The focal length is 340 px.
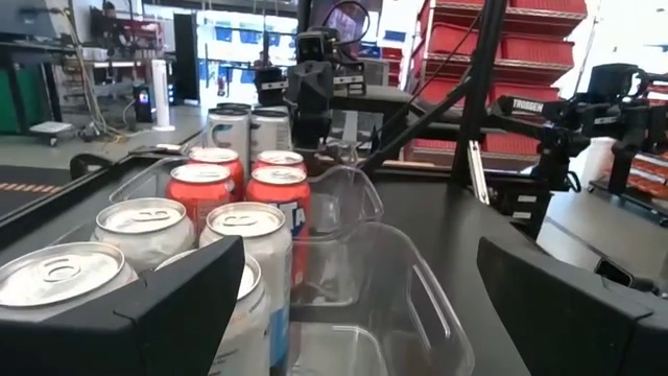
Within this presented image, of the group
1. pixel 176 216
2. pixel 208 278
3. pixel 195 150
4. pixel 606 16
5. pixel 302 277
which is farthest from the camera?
pixel 606 16

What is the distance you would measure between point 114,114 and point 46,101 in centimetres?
62.3

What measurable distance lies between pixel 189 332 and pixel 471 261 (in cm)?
43.9

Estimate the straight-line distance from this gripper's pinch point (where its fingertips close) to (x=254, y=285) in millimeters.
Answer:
90

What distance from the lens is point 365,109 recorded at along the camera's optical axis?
4.084ft

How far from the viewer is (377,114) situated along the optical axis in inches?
50.97

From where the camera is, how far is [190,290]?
74 mm

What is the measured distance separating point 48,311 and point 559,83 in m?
4.24

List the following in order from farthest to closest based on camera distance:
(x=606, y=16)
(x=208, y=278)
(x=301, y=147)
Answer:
(x=606, y=16) > (x=301, y=147) > (x=208, y=278)

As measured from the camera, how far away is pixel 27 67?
3447 mm

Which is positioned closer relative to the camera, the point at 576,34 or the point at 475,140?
the point at 475,140

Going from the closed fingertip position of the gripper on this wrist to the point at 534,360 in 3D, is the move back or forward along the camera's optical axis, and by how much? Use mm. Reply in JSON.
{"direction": "back", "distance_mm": 27}

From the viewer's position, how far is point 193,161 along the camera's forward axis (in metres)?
0.36

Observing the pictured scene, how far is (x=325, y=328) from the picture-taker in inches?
12.38

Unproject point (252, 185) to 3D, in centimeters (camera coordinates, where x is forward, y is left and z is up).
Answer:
(32.1, 8.0, 0.6)

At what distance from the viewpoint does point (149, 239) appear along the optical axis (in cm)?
21.2

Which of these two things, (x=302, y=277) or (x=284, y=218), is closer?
(x=284, y=218)

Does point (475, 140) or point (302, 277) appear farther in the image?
point (475, 140)

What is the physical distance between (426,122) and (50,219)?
0.70 meters

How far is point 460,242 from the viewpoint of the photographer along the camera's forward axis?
0.50 m

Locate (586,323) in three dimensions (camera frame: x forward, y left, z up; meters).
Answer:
(0.067, -0.050, -0.026)

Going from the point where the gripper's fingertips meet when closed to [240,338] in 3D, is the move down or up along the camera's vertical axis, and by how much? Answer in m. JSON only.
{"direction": "down", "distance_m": 0.052}

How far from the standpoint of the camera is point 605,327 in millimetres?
62

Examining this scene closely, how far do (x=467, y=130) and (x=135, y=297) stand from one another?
0.80 metres

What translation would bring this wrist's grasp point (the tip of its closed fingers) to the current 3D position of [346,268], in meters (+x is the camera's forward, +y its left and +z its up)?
(0.218, 0.001, -0.056)

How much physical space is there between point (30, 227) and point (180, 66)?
169.83 inches

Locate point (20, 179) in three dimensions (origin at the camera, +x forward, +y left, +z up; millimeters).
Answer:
(2735, 2587, 101)
